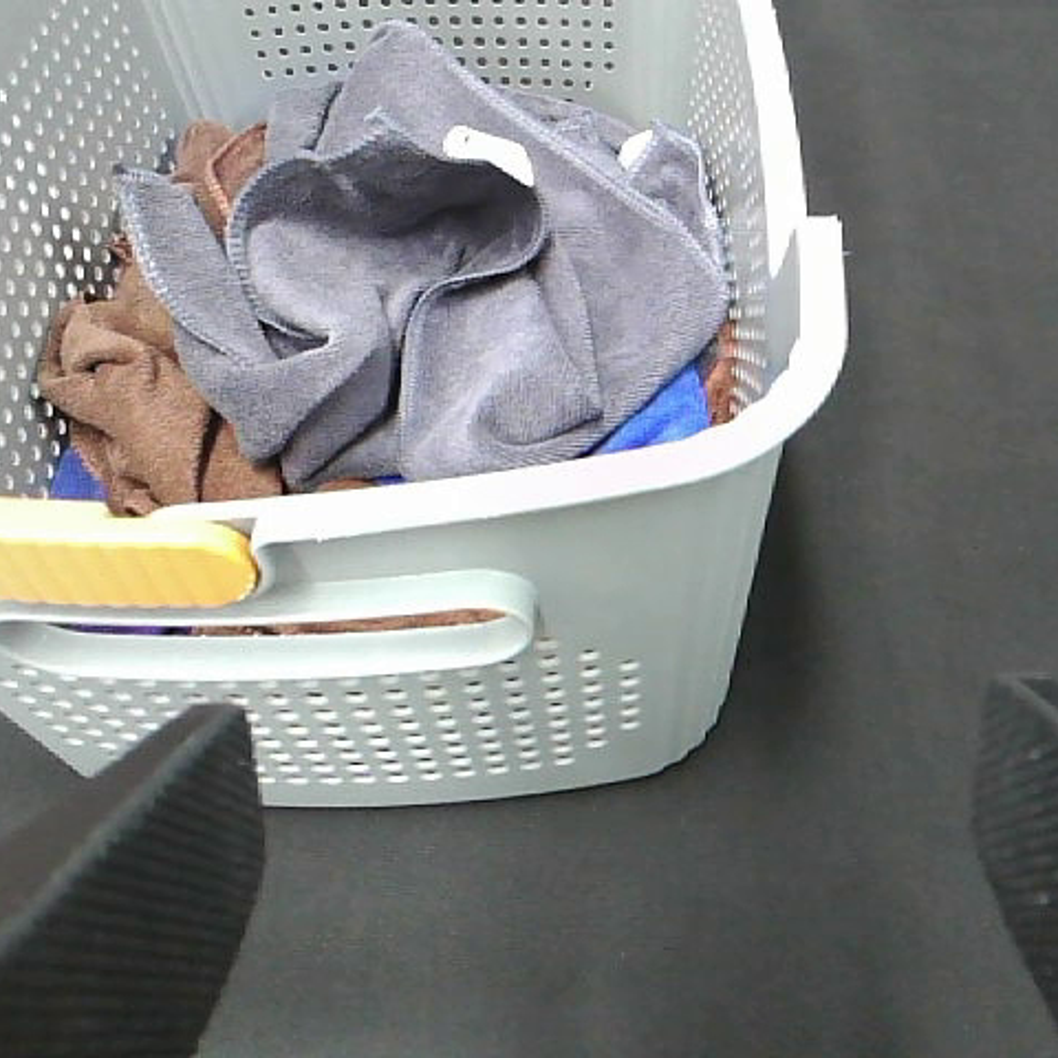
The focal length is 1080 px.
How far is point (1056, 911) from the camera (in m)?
0.103
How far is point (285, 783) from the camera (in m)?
0.335
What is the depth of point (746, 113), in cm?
35.8
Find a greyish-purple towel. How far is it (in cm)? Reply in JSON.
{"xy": [444, 278], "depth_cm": 42.3}
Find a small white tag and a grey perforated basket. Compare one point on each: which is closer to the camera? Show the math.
Small white tag: at (486, 153), depth ≈ 37.2 cm
Grey perforated basket: at (633, 571), depth ≈ 24.2 cm
Compare the depths: 24.2 < 37.2
Closer to the camera: grey perforated basket
